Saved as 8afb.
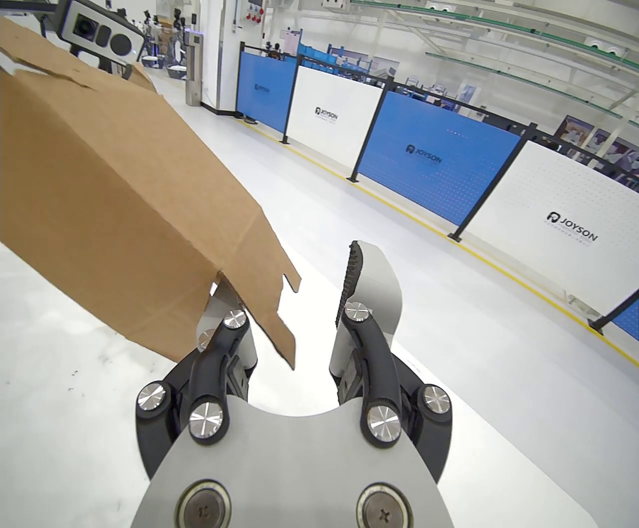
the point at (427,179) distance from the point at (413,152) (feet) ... 1.0
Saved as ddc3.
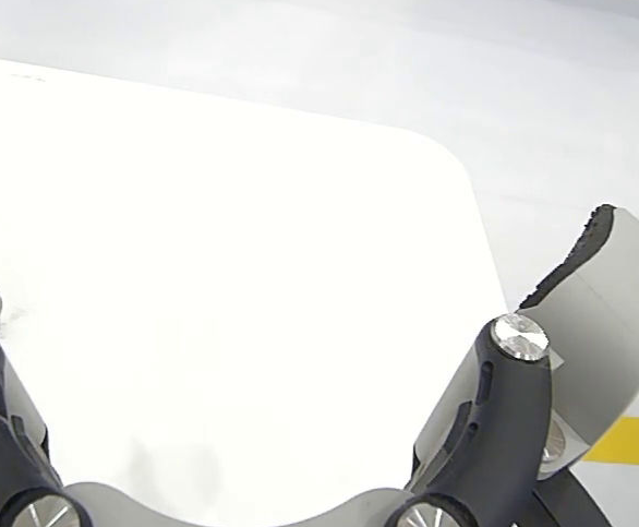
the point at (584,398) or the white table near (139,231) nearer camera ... point at (584,398)
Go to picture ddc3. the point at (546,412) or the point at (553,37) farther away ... point at (553,37)
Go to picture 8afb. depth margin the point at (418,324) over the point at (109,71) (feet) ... 3.7
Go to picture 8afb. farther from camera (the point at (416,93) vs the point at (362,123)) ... point at (362,123)
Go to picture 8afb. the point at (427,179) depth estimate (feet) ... 7.7
